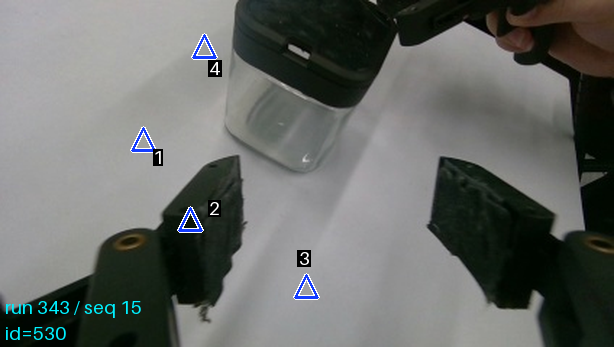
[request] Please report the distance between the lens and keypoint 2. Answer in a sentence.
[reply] In this image, the depth of keypoint 2 is roughly 6.8 cm.
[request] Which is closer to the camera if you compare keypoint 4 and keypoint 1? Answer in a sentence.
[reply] Of keypoint 4 and keypoint 1, the one in front from the camera's view is keypoint 1.
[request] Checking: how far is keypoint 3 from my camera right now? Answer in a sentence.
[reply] The distance between the lens and keypoint 3 is 16.4 cm.
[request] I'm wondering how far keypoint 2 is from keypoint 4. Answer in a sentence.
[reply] Keypoint 4 and keypoint 2 sit about 21.5 cm from each other.
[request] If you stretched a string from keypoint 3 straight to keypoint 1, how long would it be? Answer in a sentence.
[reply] Taking depth into account, keypoint 3 and keypoint 1 are 12.7 cm apart.
